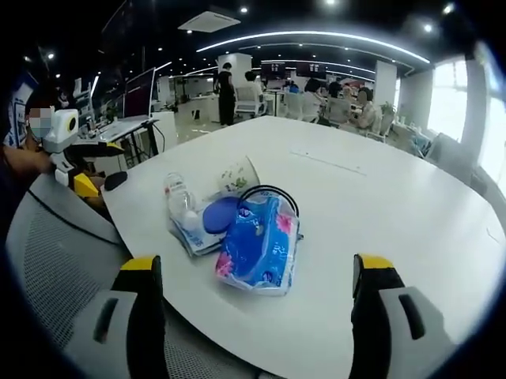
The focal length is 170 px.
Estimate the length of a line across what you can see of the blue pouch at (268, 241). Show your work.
True size ≈ 10.4 cm
Edge pixels: (228, 230), (295, 249)
Size in pixels = sqrt((295 - 228)^2 + (249 - 230)^2) = 70 px
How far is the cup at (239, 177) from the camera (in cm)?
34.4
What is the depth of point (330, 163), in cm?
53.5
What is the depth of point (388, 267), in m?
0.06
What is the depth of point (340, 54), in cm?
338.7
